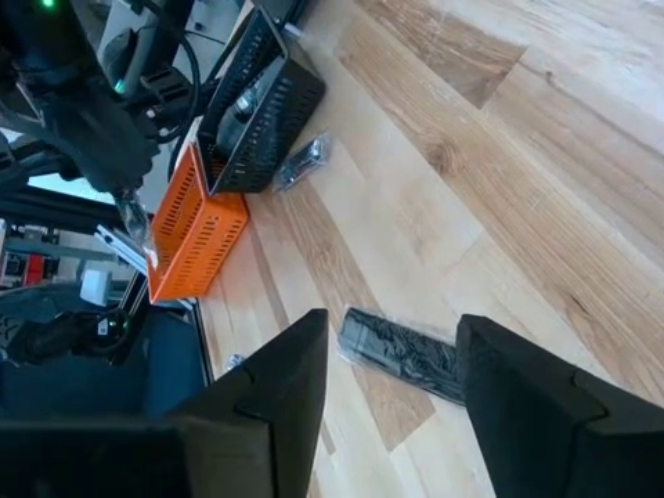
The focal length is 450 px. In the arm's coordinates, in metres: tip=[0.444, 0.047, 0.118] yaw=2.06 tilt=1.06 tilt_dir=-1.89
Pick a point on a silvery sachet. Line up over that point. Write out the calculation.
Silvery sachet: at (400, 352)
Going straight down, the gripper lands at: (615, 357)
Offset right in the picture ≈ -0.120 m
Offset up in the picture ≈ 0.012 m
Picture right, in the arm's axes = (cos(yaw), sin(yaw)) = (cos(2.06), sin(2.06)) = (-0.470, 0.883)
Picture up, in the arm's axes = (-sin(yaw), cos(yaw)) = (-0.883, -0.470)
Move = offset right × picture right + offset up × picture up = -0.120 × (-0.470, 0.883) + 0.012 × (-0.883, -0.470) = (0.046, -0.112) m
Goal = tip + move = (0.444, 0.047) + (0.046, -0.112) = (0.490, -0.065) m
Distance to move = √(0.046² + (-0.112)²) = 0.121 m
Lined up to begin with (within 0.02 m)? 0.121 ≥ 0.02, so no
